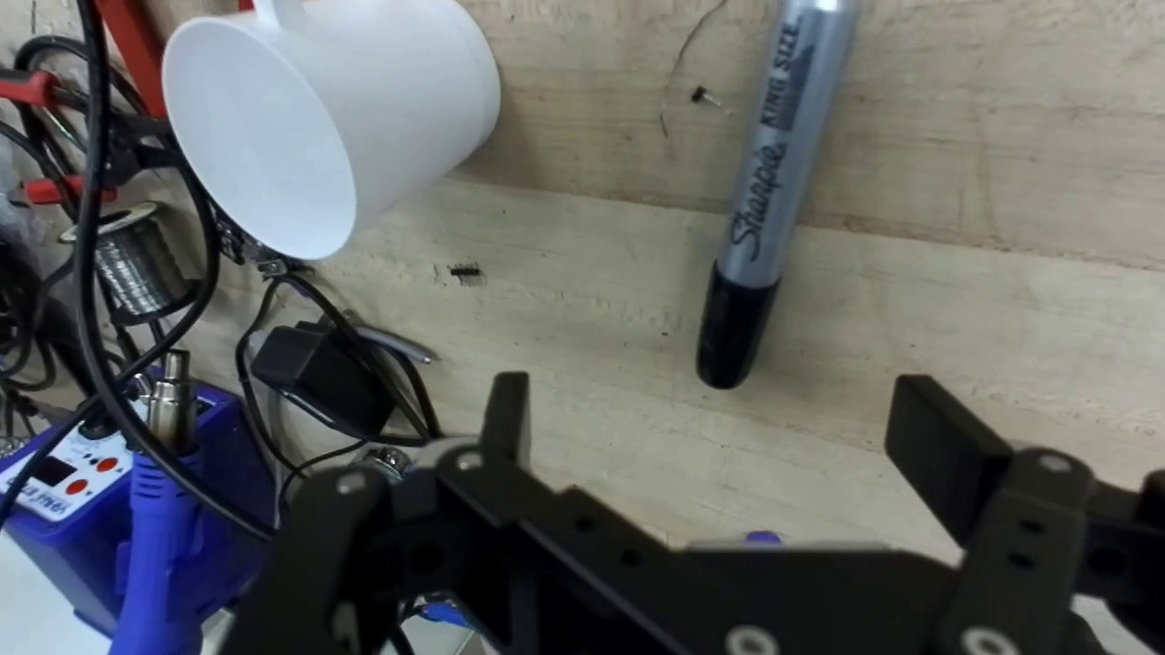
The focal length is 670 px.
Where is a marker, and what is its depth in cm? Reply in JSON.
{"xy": [773, 173], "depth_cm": 20.0}
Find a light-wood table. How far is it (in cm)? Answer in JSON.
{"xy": [983, 300], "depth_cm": 21.5}
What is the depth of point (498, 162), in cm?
26.9
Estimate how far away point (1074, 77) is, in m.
0.17
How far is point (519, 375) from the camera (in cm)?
15.2
